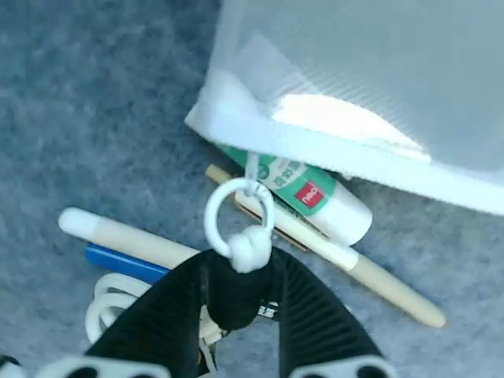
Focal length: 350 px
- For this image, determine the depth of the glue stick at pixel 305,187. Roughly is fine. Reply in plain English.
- Along the camera's viewing axis, the glue stick at pixel 305,187 is 13 centimeters out.
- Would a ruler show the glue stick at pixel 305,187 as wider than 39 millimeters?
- No.
